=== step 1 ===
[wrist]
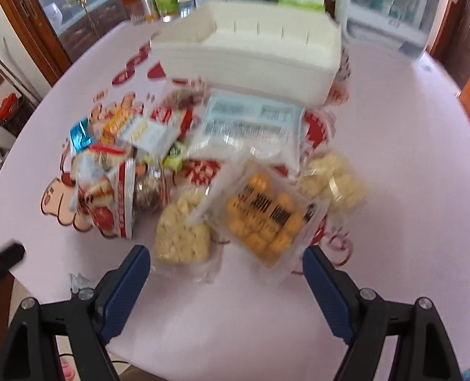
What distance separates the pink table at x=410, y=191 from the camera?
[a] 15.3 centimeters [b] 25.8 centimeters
b
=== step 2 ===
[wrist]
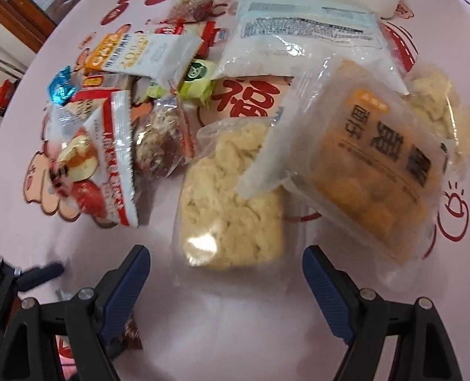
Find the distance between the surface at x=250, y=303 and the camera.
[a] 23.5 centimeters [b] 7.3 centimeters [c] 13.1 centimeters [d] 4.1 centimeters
c
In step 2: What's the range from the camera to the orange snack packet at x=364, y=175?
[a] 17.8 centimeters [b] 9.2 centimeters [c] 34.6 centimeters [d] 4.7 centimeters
b
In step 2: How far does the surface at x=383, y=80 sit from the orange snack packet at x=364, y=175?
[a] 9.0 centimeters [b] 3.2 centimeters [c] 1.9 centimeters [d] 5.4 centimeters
a
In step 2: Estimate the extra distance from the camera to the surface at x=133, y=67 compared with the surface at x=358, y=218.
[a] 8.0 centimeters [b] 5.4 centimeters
b
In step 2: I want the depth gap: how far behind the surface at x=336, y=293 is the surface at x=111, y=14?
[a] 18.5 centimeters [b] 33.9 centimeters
a
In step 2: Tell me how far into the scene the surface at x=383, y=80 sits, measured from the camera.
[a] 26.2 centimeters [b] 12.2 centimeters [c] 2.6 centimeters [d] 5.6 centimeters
b
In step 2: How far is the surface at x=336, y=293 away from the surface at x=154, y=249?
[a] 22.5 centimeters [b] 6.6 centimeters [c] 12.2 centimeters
c
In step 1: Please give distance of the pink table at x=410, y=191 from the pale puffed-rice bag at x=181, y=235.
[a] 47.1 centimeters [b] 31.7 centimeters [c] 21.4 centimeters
b
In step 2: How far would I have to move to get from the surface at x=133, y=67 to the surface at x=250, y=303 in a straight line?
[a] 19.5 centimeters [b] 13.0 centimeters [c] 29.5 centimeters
a
